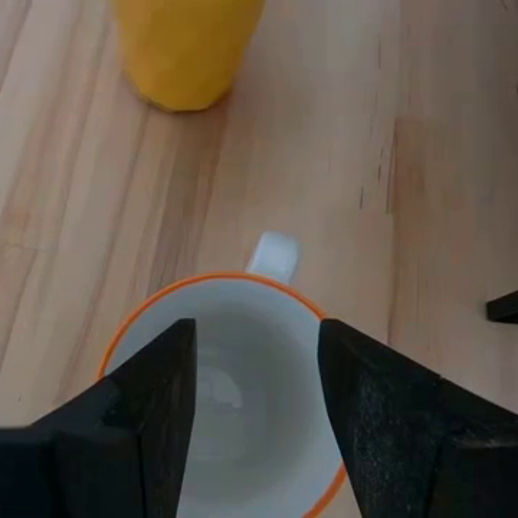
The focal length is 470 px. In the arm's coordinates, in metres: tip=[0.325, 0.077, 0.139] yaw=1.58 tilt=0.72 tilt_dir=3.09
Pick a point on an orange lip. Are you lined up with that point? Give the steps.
Orange lip: pixel (241, 275)
Going straight down, the gripper lands at: (230, 402)
Error right in the picture ≈ -0.003 m
Error up in the picture ≈ 0.032 m
Picture right, in the arm's axes = (cos(yaw), sin(yaw)) = (cos(1.58), sin(1.58)) = (-0.009, 1.000)
Picture up, in the arm's axes = (-sin(yaw), cos(yaw)) = (-1.000, -0.009)
Move = error right * picture right + error up * picture up = -0.003 * (-0.009, 1.000) + 0.032 * (-1.000, -0.009) = (-0.032, -0.003) m
New position = tip + move = (0.325, 0.077) + (-0.032, -0.003) = (0.293, 0.074) m
Distance to move = sqrt((-0.032)^2 + (-0.003)^2) = 0.032 m
Lined up (within 0.02 m)? 0.032 >= 0.02, so no
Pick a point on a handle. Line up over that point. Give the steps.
Handle: pixel (275, 256)
Going straight down, the gripper lands at: (230, 402)
Error right in the picture ≈ 0.011 m
Error up in the picture ≈ 0.044 m
Picture right, in the arm's axes = (cos(yaw), sin(yaw)) = (cos(1.58), sin(1.58)) = (-0.009, 1.000)
Picture up, in the arm's axes = (-sin(yaw), cos(yaw)) = (-1.000, -0.009)
Move = error right * picture right + error up * picture up = 0.011 * (-0.009, 1.000) + 0.044 * (-1.000, -0.009) = (-0.044, 0.011) m
New position = tip + move = (0.325, 0.077) + (-0.044, 0.011) = (0.281, 0.088) m
Distance to move = sqrt((-0.044)^2 + 0.011^2) = 0.045 m
Lined up before moving (within 0.02 m)? 0.045 >= 0.02, so no
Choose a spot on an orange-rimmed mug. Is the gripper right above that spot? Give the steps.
Orange-rimmed mug: pixel (264, 468)
Going straight down, the gripper lands at: (230, 402)
Error right in the picture ≈ 0.006 m
Error up in the picture ≈ -0.030 m
Picture right, in the arm's axes = (cos(yaw), sin(yaw)) = (cos(1.58), sin(1.58)) = (-0.009, 1.000)
Picture up, in the arm's axes = (-sin(yaw), cos(yaw)) = (-1.000, -0.009)
Move = error right * picture right + error up * picture up = 0.006 * (-0.009, 1.000) + (-0.030) * (-1.000, -0.009) = (0.030, 0.006) m
New position = tip + move = (0.325, 0.077) + (0.030, 0.006) = (0.355, 0.083) m
Distance to move = sqrt(0.030^2 + 0.006^2) = 0.031 m
Lined up (within 0.02 m)? 0.031 >= 0.02, so no
